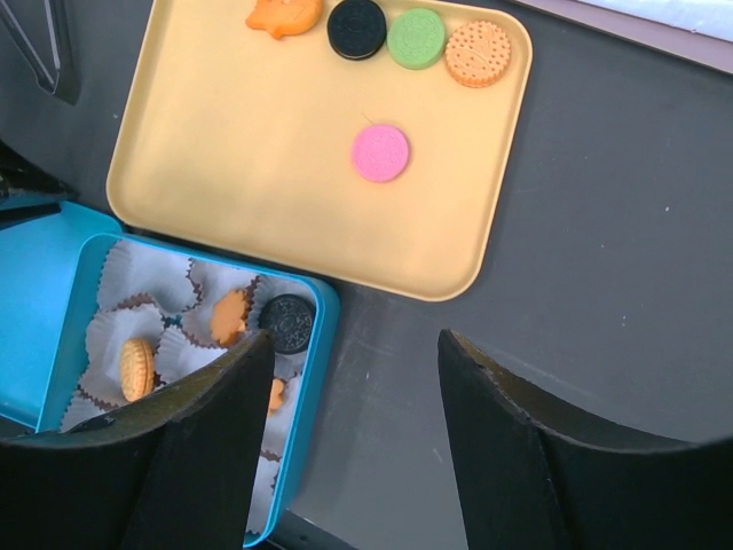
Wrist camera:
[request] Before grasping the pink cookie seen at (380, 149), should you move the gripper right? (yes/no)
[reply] Yes
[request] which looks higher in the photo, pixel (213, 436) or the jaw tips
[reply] The jaw tips
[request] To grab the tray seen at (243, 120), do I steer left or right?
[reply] Left
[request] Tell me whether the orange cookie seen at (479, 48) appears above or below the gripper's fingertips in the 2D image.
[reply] Above
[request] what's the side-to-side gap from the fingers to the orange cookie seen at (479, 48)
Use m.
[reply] Right: 0.089 m
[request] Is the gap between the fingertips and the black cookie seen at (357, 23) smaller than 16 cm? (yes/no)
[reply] No
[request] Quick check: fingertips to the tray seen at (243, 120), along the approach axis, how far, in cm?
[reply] 25.3 cm
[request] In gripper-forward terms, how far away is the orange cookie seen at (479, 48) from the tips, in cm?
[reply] 26.4 cm
